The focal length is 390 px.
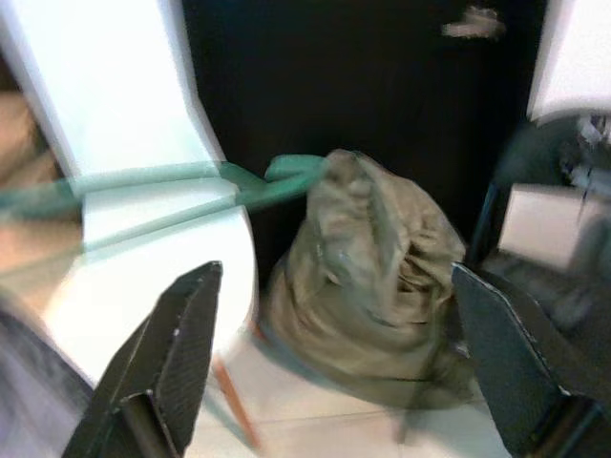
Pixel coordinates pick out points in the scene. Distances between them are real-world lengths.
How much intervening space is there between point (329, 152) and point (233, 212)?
0.321 m

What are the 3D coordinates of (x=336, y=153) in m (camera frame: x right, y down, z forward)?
(0.083, -0.183, 1.014)

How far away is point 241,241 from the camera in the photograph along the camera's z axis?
0.913 m

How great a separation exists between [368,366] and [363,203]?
1.272 ft

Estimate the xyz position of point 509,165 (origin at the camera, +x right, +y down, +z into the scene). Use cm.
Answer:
(44.8, -12.6, 84.3)

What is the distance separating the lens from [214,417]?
990 mm

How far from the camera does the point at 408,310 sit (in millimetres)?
871

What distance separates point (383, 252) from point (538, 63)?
0.582 meters

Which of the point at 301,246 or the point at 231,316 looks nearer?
the point at 231,316

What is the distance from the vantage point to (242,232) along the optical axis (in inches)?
36.16

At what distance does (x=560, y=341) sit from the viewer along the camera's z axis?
7.7 cm

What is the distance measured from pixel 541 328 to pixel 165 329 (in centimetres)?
7.9

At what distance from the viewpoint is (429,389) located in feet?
3.041

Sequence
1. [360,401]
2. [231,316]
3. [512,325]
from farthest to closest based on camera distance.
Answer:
1. [360,401]
2. [231,316]
3. [512,325]

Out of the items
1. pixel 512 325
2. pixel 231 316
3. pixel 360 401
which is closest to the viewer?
pixel 512 325

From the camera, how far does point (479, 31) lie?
3.130 ft

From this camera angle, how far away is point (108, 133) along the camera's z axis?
0.872 m

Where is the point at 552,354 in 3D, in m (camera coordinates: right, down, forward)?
(0.048, 0.026, 0.074)

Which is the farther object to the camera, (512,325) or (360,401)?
(360,401)

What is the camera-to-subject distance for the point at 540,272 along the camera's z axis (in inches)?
33.45

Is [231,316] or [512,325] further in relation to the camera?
[231,316]

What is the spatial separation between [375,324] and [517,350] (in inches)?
33.06

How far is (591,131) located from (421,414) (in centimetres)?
74.2
